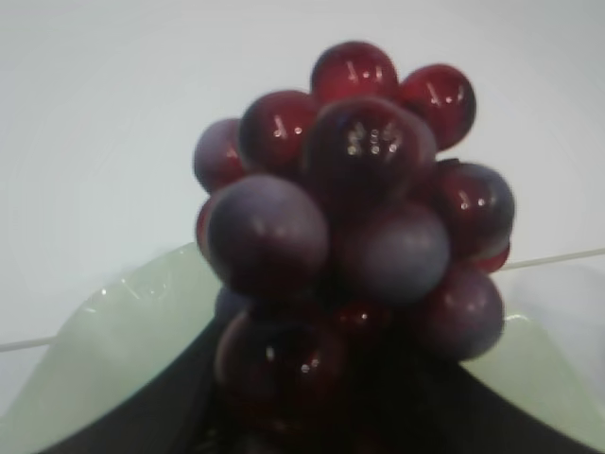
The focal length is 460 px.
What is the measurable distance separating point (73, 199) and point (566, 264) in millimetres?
331

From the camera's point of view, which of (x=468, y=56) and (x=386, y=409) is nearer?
(x=386, y=409)

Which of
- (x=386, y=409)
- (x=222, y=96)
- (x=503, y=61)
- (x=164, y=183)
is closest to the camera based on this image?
(x=386, y=409)

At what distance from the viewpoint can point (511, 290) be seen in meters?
0.286

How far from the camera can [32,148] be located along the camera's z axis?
35.2 centimetres

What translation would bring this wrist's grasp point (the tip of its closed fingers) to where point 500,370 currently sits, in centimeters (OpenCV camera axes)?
(8.3, 3.7, 8.2)

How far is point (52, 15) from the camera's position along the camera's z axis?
0.531 metres

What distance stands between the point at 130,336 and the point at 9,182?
0.654ft

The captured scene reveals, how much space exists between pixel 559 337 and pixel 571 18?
22.82 inches

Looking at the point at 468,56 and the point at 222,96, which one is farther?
the point at 468,56

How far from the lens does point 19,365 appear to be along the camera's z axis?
0.742 ft

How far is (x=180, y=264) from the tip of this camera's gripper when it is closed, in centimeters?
10.3

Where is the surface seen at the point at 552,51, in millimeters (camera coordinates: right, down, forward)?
(303, -194, 572)

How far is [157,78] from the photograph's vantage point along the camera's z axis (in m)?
0.447

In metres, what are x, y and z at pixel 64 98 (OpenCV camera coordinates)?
(-0.207, -0.097, 0.408)

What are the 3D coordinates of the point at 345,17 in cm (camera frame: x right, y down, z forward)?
(5.4, -25.0, 60.3)

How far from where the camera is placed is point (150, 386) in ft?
0.264

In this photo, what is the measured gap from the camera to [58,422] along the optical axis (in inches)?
6.50

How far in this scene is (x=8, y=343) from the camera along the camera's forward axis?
235 millimetres

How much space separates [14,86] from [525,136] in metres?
0.458

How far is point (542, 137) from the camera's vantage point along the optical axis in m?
0.425

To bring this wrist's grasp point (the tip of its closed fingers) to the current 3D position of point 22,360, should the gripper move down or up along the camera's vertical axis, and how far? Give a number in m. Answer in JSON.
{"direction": "down", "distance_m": 0.041}

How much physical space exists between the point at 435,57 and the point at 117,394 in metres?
0.486

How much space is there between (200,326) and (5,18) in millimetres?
494

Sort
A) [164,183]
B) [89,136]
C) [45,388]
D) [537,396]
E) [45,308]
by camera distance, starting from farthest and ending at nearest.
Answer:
[89,136]
[164,183]
[45,308]
[537,396]
[45,388]

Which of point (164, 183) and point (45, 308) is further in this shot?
point (164, 183)

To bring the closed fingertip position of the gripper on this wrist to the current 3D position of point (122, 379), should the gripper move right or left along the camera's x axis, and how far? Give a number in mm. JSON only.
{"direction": "left", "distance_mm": 74}
